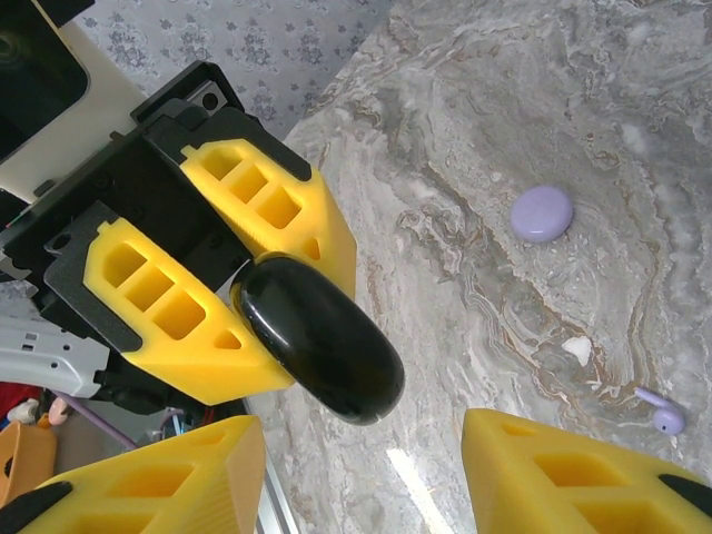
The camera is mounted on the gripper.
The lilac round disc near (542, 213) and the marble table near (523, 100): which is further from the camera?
the marble table
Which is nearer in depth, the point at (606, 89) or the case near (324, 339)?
the case near (324, 339)
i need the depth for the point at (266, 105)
69.4 cm
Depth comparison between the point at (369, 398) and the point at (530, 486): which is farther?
the point at (369, 398)
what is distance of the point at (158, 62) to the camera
58.9 cm
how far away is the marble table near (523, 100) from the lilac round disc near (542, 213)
14.5 cm
